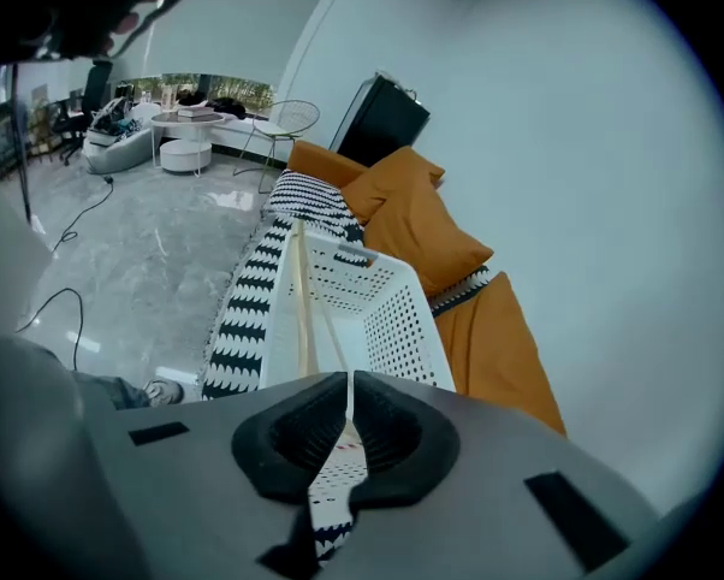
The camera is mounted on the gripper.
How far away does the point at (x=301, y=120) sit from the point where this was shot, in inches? 45.6 in.
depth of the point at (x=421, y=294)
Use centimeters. 32.0 cm.
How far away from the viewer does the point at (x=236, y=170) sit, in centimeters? 118.4 cm.
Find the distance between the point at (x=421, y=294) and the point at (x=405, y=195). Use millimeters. 413 mm.
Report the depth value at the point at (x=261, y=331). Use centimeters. 34.7 cm.
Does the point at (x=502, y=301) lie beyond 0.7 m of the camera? No.
